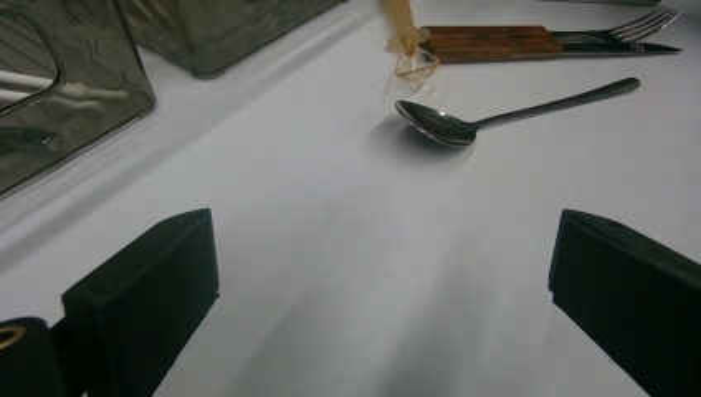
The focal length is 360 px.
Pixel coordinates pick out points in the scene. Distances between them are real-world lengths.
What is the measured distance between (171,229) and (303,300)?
0.068m

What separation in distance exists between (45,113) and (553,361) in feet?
0.695

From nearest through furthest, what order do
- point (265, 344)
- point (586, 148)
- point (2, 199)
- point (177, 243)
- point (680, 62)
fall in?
point (177, 243)
point (265, 344)
point (2, 199)
point (586, 148)
point (680, 62)

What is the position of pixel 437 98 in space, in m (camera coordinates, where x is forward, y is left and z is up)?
(0.209, -0.050, 0.059)

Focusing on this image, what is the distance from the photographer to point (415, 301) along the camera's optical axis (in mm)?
133

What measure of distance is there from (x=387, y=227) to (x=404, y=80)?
107 millimetres

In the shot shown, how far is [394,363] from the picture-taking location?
0.119 metres

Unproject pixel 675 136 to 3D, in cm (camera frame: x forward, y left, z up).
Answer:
(20.8, -19.0, 3.6)

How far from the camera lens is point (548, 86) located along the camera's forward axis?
0.743ft

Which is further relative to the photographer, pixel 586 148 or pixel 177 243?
pixel 586 148

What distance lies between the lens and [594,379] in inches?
4.79

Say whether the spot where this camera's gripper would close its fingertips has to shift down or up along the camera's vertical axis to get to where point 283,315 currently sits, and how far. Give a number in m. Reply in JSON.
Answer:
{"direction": "down", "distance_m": 0.033}

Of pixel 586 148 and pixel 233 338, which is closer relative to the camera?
pixel 233 338

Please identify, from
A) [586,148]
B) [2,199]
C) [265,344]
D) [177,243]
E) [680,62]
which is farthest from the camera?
[680,62]

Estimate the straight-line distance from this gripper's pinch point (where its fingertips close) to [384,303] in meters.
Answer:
0.036

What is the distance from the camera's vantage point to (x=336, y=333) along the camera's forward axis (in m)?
0.124

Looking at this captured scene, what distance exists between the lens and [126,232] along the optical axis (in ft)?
0.459

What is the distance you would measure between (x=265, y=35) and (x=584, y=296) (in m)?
0.212

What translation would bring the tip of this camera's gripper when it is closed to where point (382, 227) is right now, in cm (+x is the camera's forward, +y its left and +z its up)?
(3.8, -0.4, -0.5)

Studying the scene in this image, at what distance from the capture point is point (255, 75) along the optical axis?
0.207m

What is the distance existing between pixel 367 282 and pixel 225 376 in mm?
57

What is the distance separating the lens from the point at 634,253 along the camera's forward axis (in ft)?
0.221

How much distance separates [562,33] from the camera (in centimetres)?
25.9

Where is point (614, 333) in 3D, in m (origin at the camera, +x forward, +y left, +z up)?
(0.072, -0.054, -0.027)

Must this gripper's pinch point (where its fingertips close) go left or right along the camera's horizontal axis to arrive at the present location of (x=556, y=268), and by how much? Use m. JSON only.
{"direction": "right", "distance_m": 0.041}

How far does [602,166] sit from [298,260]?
165mm

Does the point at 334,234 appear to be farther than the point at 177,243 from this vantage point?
Yes
